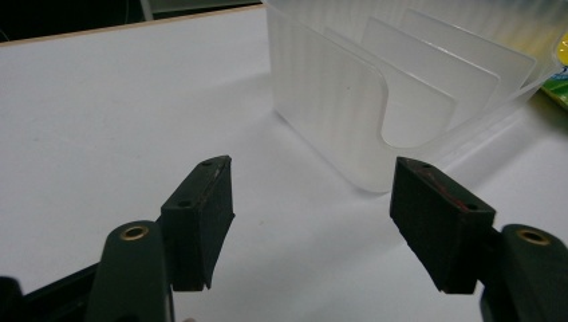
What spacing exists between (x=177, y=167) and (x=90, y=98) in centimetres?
12.1

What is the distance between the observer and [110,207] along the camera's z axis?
0.594 feet

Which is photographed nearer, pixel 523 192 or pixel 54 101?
pixel 523 192

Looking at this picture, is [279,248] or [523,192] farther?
[523,192]

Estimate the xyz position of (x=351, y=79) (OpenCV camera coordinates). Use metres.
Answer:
(0.035, -0.043, 0.152)

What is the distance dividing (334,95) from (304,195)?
0.07 metres

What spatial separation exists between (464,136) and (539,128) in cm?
11.4

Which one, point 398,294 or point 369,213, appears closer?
point 398,294

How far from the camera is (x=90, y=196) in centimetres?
18.6

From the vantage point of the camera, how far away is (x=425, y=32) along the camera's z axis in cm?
27.3

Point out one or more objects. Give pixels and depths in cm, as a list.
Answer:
- container (348, 101): 16.2 cm

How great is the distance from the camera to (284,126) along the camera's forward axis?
245 millimetres

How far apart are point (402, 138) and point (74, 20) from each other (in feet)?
5.25

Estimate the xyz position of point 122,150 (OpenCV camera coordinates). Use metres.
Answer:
(-0.120, -0.008, 0.214)

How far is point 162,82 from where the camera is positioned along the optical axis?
0.28 metres

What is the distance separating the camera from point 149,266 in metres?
0.06

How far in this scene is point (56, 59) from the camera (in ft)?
0.97

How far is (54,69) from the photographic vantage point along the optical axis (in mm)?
283
